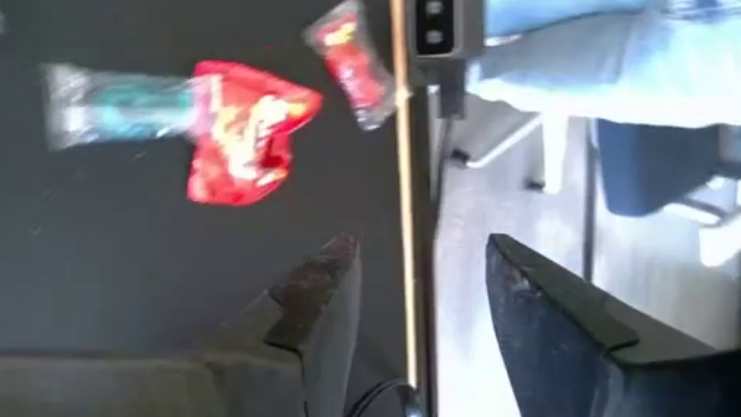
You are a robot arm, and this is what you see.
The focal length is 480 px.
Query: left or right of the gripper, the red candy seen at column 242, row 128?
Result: left
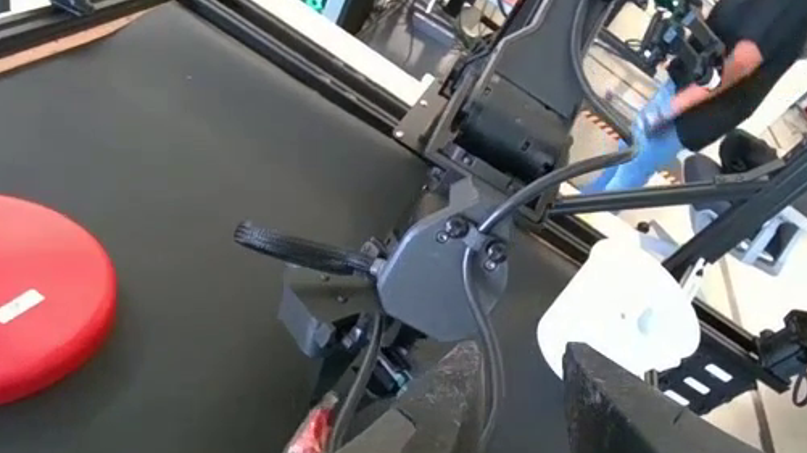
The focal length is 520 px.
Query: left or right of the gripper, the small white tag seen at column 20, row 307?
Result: left
